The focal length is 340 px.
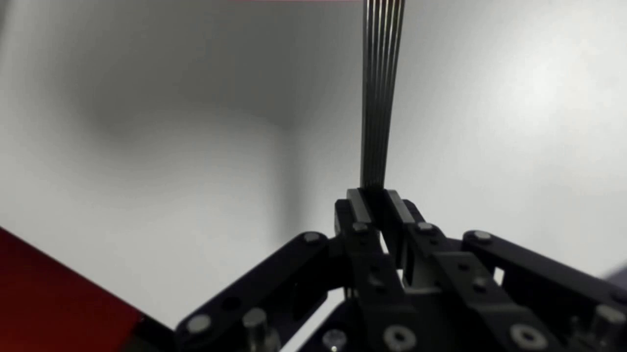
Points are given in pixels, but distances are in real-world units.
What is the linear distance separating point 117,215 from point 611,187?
16.05 inches

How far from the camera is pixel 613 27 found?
0.202 m

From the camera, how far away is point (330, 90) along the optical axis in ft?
0.788

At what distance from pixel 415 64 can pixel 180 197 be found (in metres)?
0.221

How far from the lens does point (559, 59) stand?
0.213 meters

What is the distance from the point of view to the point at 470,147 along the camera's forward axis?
24.4 cm

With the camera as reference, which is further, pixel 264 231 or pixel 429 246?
pixel 264 231

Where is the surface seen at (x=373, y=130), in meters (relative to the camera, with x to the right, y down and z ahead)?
(0.030, -0.021, 0.154)

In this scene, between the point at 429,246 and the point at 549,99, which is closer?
the point at 429,246

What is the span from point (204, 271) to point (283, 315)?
0.838 feet

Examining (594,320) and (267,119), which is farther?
(267,119)

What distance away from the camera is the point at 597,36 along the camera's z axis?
205 millimetres

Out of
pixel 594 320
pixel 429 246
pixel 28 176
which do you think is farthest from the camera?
pixel 28 176

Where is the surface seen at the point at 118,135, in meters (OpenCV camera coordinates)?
(-0.159, -0.033, 0.280)

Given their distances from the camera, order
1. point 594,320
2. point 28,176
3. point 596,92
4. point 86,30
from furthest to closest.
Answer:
point 28,176
point 86,30
point 596,92
point 594,320

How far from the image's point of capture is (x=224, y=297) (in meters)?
0.092

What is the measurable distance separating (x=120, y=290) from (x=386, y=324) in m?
0.373

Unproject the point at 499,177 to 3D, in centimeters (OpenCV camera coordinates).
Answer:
(14.3, 0.1, 25.1)

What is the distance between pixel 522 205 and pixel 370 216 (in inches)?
7.26

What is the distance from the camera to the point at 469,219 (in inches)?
10.58

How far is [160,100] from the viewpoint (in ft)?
0.858

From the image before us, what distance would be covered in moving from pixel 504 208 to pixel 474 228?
2.8cm

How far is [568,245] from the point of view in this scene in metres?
0.266
